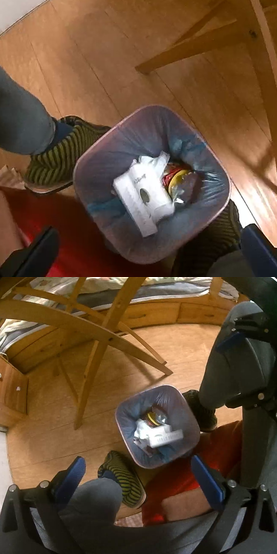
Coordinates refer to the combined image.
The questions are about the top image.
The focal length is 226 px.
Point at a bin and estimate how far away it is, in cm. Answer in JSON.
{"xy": [152, 183], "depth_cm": 46.6}
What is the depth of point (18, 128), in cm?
33.5
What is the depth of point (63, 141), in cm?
46.3
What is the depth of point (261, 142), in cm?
64.9
